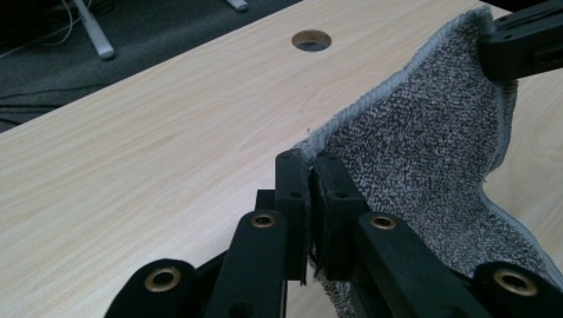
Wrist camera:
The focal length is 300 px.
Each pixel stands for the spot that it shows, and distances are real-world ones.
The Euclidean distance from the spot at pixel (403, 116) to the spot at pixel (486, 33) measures two inches.
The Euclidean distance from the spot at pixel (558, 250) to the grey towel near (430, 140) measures seven inches.
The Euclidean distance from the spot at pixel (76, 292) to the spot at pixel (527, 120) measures sixteen inches.
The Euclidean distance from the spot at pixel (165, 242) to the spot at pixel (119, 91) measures eight inches.
